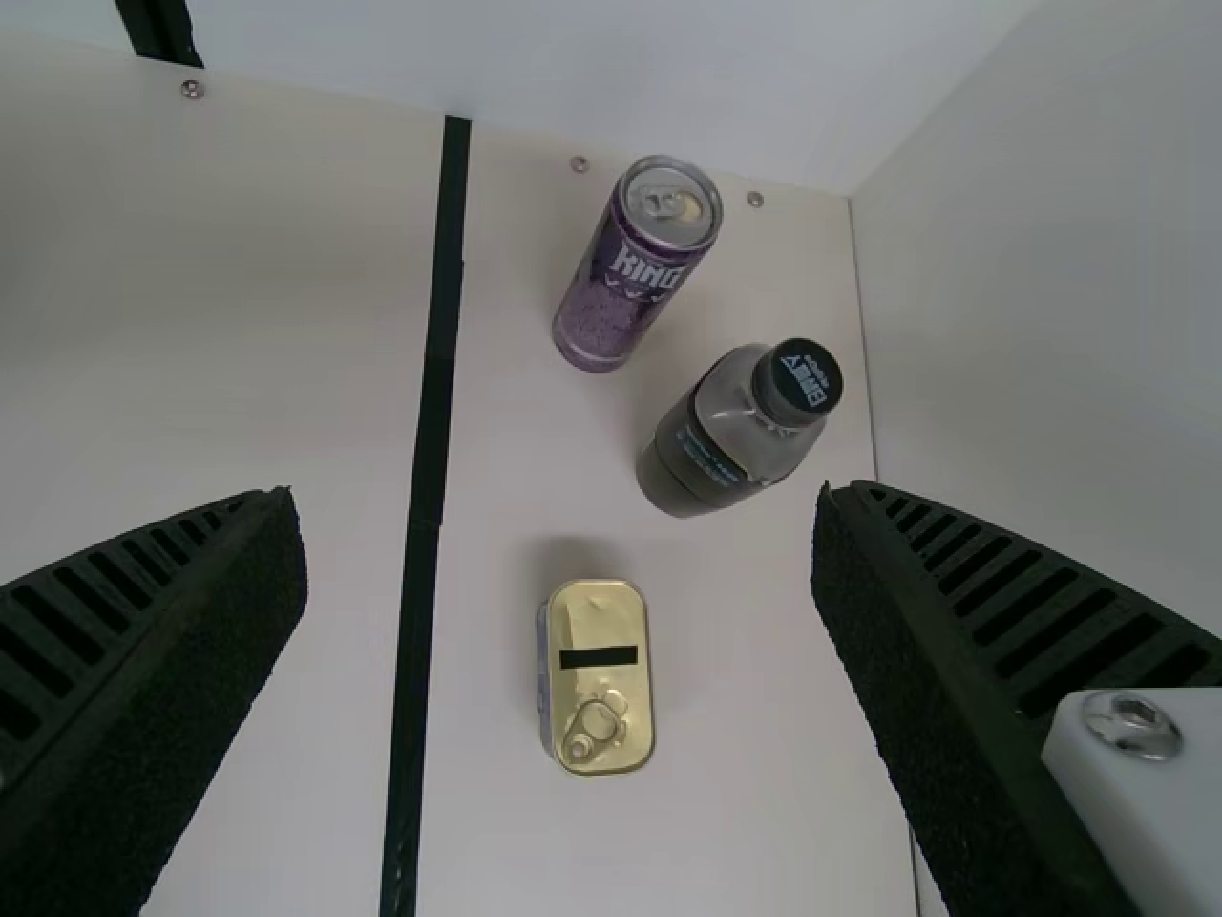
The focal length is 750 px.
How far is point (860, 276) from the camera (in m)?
0.586
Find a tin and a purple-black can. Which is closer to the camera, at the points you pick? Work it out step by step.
Tin: pixel (592, 629), depth ≈ 40.4 cm
Purple-black can: pixel (659, 224), depth ≈ 36.6 cm
Comparison: 36.6 < 40.4
Closer to the camera: purple-black can
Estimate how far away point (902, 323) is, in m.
0.533
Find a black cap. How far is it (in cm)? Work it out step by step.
Location: (795, 381)
Opposite edges: (760, 407), (833, 358)
Span in the image = sqrt((833 - 760)^2 + (407 - 358)^2) = 88 px
Actual span ≈ 4.2 cm
Distance = focal length * actual span / span in the image = 750 * 4.2 / 88 = 35.8 cm
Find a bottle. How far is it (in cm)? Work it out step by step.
Location: (749, 421)
Opposite edges: (696, 383), (787, 474)
Span in the image = sqrt((787 - 696)^2 + (474 - 383)^2) = 129 px
Actual span ≈ 6.4 cm
Distance = focal length * actual span / span in the image = 750 * 6.4 / 129 = 37.2 cm
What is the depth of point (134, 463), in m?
0.405
